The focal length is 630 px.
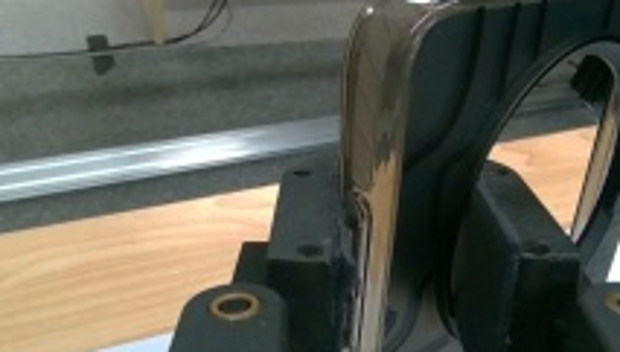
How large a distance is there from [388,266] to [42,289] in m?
0.32

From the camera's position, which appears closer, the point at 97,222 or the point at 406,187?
the point at 406,187

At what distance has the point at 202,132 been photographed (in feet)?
4.55

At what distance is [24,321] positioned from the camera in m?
0.34

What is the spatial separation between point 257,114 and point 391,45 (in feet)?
4.53

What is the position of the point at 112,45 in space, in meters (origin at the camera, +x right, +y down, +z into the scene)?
(-0.476, -0.315, 1.545)

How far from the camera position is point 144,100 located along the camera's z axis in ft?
4.69

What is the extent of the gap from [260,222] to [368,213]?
33.3cm

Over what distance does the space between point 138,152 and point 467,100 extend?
4.176 feet

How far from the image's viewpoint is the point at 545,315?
7.7 centimetres

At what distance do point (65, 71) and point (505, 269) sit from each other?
1518mm

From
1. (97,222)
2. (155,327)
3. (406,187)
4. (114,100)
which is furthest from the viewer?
(114,100)

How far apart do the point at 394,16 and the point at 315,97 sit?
145.1 centimetres

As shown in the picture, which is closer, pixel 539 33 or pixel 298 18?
pixel 539 33

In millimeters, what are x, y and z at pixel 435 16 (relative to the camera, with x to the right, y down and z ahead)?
(15, -19, 75)

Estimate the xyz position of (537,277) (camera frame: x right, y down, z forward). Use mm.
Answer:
(27, 12, 75)

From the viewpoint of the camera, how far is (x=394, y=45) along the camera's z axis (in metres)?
0.08

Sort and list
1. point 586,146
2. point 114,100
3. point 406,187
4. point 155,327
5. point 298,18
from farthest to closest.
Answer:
point 298,18, point 114,100, point 586,146, point 155,327, point 406,187

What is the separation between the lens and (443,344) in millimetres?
97

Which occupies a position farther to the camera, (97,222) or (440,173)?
(97,222)

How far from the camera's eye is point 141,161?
1.29 m

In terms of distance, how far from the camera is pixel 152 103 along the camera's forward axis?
1.43m

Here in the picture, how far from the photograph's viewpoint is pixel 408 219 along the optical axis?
84 millimetres
